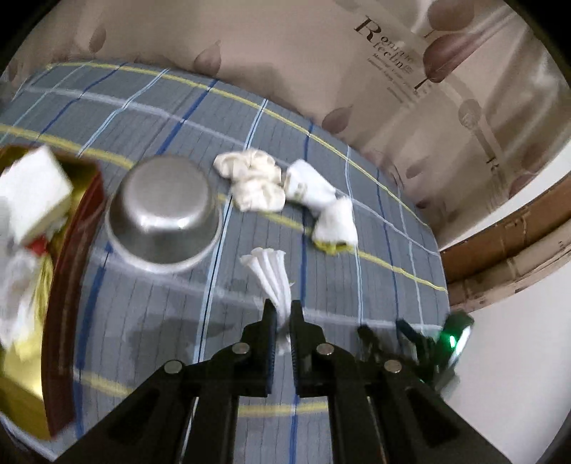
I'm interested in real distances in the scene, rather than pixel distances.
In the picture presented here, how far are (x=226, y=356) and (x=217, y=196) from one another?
20.6 cm

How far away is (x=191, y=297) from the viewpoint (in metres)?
0.186

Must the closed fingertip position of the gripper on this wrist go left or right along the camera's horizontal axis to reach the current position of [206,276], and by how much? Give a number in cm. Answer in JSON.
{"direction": "left", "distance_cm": 7.2}

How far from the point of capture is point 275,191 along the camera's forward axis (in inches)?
10.29

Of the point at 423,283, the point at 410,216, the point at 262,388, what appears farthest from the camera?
the point at 410,216

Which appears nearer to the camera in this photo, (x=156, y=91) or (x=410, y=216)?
(x=156, y=91)

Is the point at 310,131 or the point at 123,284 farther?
the point at 310,131

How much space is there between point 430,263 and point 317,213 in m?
0.420

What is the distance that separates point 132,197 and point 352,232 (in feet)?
0.807

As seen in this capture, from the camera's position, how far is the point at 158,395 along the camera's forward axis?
0.050 metres

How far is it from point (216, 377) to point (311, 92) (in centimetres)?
44.7

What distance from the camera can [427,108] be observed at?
1.045 feet

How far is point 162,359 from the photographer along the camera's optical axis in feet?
0.486

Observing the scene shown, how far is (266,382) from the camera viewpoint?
6.4cm

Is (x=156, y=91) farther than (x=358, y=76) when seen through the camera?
No

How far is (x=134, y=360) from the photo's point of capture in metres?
0.134

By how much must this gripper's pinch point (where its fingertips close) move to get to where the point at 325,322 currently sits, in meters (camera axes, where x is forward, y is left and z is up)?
(0.120, -0.053, -0.057)

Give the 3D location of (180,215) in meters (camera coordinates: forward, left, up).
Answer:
(0.170, 0.086, 0.026)

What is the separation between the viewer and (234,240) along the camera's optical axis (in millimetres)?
233

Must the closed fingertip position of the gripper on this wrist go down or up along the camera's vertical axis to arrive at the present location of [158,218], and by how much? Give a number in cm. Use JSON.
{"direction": "up", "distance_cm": 5.8}

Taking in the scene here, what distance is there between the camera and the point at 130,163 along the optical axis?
19.7cm

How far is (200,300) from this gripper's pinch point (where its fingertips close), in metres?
0.096

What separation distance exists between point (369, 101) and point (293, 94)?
0.150 m

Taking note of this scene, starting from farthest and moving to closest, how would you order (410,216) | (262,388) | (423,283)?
(410,216)
(423,283)
(262,388)

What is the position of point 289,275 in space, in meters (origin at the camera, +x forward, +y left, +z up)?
(0.251, -0.009, -0.033)

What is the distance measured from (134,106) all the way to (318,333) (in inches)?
14.40

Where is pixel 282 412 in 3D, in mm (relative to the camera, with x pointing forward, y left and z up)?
(175, -1, -167)
